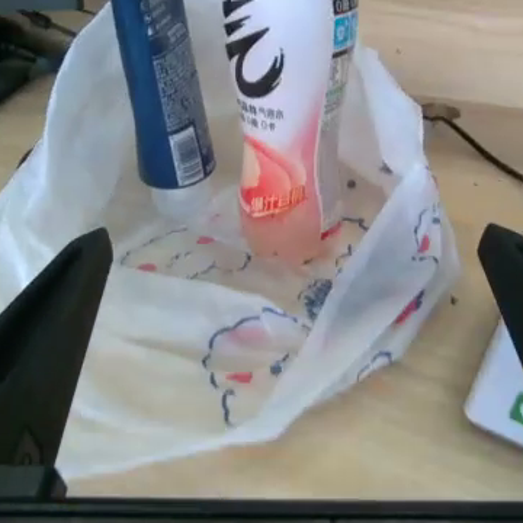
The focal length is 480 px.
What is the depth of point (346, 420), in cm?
22.6
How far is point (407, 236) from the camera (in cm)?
28.3
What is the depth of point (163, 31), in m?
0.278
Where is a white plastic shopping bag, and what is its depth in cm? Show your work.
Position in the image: (234, 336)
Endpoints: (28, 159), (394, 359)
Size in the image = √((394 − 28)² + (359 − 159)²) = 417 px
Physical size ≈ 23.8 cm
Depth = focal length × physical size / size in the image = 480 × 23.8 / 417 = 27.4 cm
